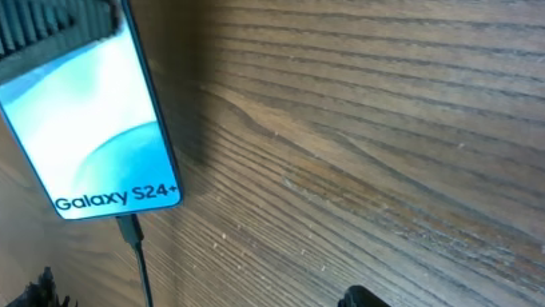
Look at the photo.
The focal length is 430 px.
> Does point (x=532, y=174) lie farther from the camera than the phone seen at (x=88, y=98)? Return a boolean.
false
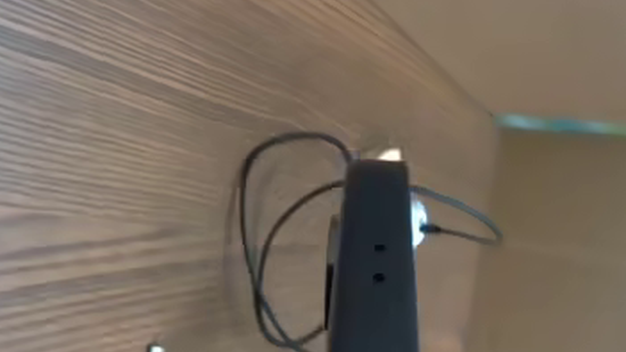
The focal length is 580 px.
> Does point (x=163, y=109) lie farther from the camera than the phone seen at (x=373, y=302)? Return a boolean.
true
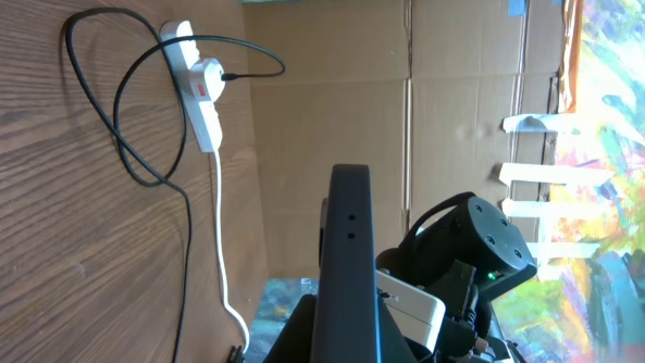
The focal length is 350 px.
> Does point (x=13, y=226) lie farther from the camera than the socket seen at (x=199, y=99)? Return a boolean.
false
